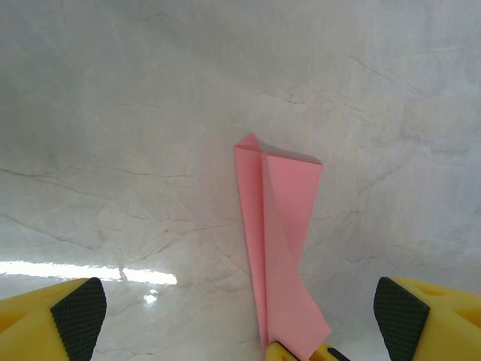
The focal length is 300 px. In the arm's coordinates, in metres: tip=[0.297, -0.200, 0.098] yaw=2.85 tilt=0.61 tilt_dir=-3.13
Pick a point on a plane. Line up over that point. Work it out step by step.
Plane: at (282, 241)
Where the gripper would land: (152, 212)
Gap right in the image ≈ 0.083 m
Gap up in the image ≈ -0.037 m
Image right, in the arm's axes = (cos(yaw), sin(yaw)) = (cos(2.85), sin(2.85)) = (-0.958, 0.287)
Image up, in the arm's axes = (-sin(yaw), cos(yaw)) = (-0.287, -0.958)
Move = gap right * image right + gap up * image up = 0.083 * (-0.958, 0.287) + (-0.037) * (-0.287, -0.958) = (-0.069, 0.059) m
Target = tip + move = (0.297, -0.200) + (-0.069, 0.059) = (0.228, -0.141) m
Distance to move = sqrt((-0.069)^2 + 0.059^2) = 0.091 m
Lined up before the move (within 0.02 m)? 0.091 >= 0.02, so no
